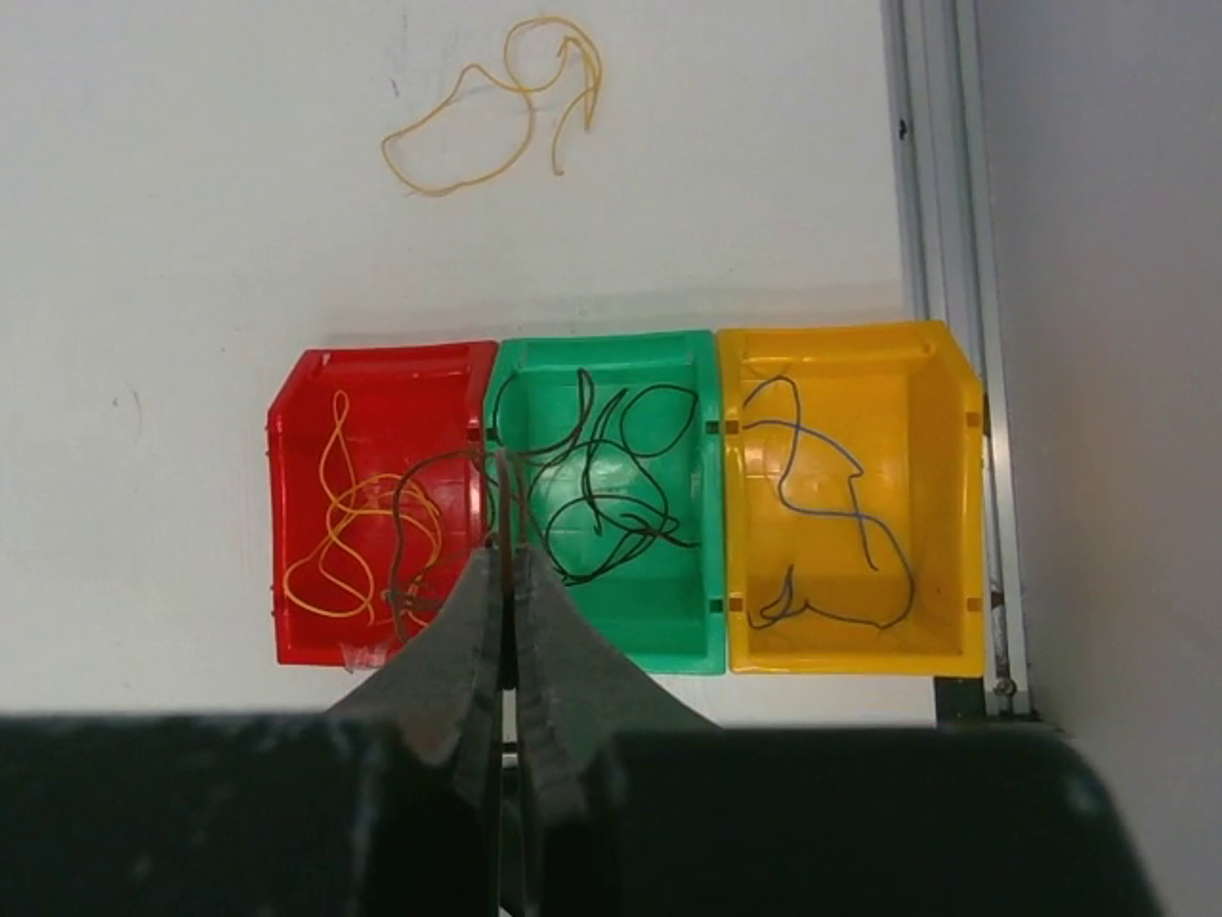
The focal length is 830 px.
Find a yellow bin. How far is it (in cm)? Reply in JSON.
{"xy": [850, 400], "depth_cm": 46.8}
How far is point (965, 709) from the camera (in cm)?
48.2
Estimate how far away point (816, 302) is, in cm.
47.6
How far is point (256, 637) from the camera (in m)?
0.536
